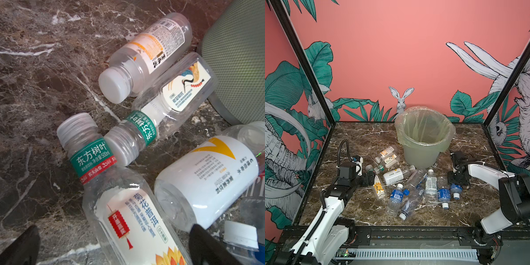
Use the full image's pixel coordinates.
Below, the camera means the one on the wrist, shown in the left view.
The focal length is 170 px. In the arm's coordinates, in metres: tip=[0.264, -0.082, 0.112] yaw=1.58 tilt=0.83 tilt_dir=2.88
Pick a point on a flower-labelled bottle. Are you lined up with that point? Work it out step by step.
Flower-labelled bottle: pixel (137, 226)
Spot straight below the gripper: (92, 222)
Offset right in the image ≈ 0.034 m
Offset up in the image ≈ -0.002 m
Image right, in the arm's axes = (cos(yaw), sin(yaw)) = (cos(1.58), sin(1.58)) = (-0.009, 1.000)
Image up, in the arm's axes = (-sin(yaw), cos(yaw)) = (-1.000, -0.009)
Move = offset right × image right + offset up × image up = 0.034 × (-0.009, 1.000) + (-0.002) × (-1.000, -0.009) = (0.002, 0.034) m
Target = tip + move = (0.264, -0.082) + (0.002, 0.034) = (0.266, -0.048) m
Distance to move = √(0.002² + 0.034²) = 0.034 m
Lined up (within 0.02 m)? 0.034 ≥ 0.02, so no
